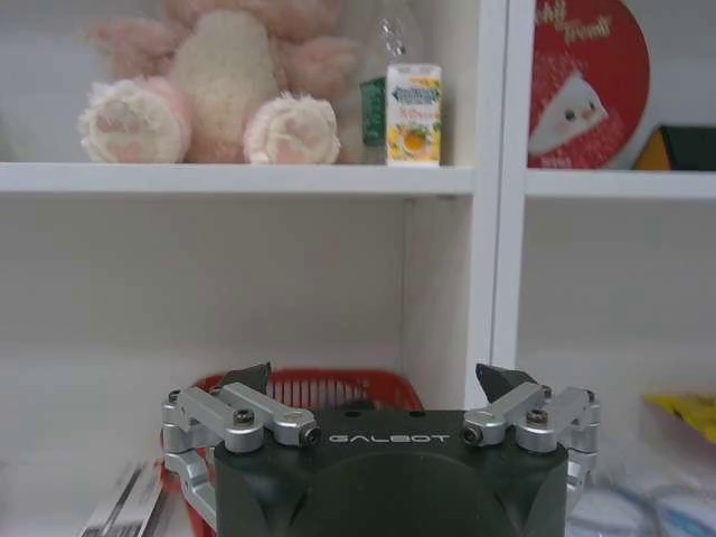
From the camera's viewpoint, the closer of the red basket at pixel (323, 393) and pixel (543, 107) is pixel (543, 107).
A string stretched from pixel (271, 203) to the red basket at pixel (323, 393) would measure 24.5 cm.
From the look of it, pixel (330, 361) is 55.6 cm from the camera.
From where the picture was taken, pixel (299, 264) is about 53.6 cm away.
Straight-line distance, pixel (96, 347) to pixel (330, 361): 28.4 cm.
Measured in 3D, the distance from pixel (57, 145) to pixel (581, 76) is 58.2 cm.
The depth at pixel (271, 203) is 52.3 cm.
The range from the camera to pixel (96, 347) is 52.4 cm.
